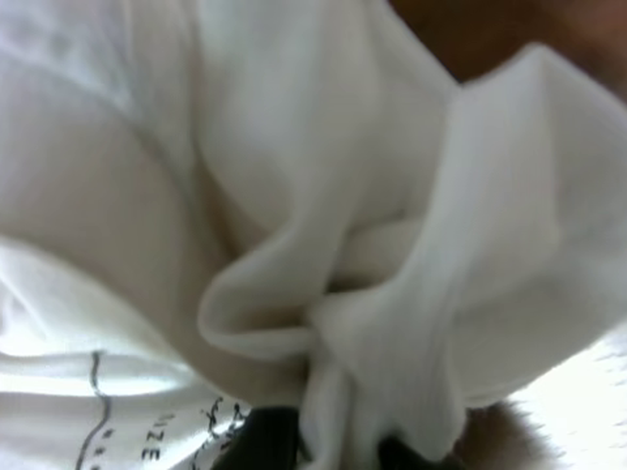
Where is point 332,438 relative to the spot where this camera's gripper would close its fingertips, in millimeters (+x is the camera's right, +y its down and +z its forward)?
(-2, -1, -26)

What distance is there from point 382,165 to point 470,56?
0.03 m

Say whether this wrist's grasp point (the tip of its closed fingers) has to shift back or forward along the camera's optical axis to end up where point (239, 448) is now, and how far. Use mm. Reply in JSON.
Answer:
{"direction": "back", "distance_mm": 33}

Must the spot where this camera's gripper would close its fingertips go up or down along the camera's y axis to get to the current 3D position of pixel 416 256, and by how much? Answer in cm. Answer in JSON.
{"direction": "up", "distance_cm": 2.9}

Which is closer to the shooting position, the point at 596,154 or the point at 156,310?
the point at 596,154

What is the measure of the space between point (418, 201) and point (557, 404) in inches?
2.28

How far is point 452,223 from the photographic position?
0.286 ft

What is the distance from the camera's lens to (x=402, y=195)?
0.306 ft

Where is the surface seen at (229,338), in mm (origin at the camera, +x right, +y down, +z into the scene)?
(-21, 26, 106)

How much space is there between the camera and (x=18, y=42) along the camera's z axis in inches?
4.18

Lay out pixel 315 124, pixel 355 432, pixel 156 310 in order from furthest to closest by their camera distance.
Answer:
pixel 156 310
pixel 315 124
pixel 355 432

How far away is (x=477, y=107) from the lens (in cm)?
8.3

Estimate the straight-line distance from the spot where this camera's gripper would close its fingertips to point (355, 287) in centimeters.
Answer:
2.2

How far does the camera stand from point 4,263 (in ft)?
0.39

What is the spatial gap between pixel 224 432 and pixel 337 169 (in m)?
0.07

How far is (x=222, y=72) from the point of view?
3.75 inches

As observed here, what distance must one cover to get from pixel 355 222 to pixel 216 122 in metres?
0.04

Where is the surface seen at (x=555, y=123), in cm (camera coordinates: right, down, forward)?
(4.8, -2.2, 8.1)

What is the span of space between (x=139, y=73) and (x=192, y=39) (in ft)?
0.05

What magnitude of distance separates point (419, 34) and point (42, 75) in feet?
0.30

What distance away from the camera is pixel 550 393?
0.311 feet

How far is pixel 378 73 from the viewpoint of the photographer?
0.09 metres

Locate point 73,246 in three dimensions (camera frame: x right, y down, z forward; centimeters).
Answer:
(-6.1, 0.3, 11.2)

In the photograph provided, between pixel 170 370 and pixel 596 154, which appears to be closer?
pixel 596 154

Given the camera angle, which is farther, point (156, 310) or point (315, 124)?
point (156, 310)

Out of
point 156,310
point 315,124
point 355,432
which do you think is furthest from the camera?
point 156,310

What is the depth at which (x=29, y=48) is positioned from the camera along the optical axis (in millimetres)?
106
